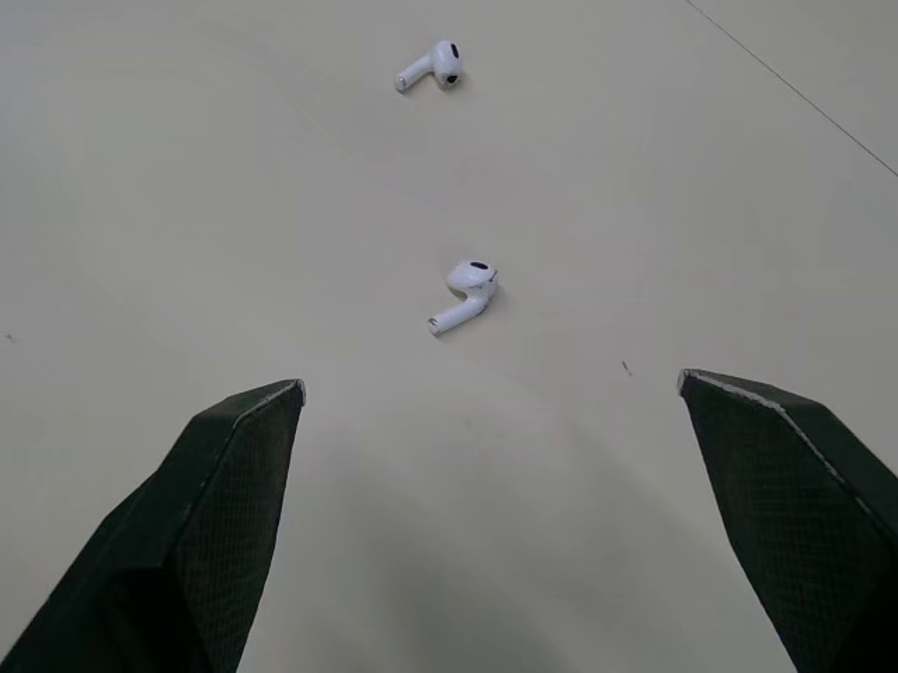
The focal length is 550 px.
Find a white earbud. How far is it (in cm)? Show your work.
Pixel: (472, 279)
Edge pixels: (440, 333), (485, 263)
Apparent size = √((485 − 440)² + (333 − 263)²) = 83 px
Actual size ≈ 2.9 cm
Distance = focal length × actual size ÷ apparent size = 550 × 2.9 ÷ 83 = 19.2 cm
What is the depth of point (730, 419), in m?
0.086
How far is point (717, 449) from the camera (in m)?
0.090
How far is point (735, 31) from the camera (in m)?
0.290
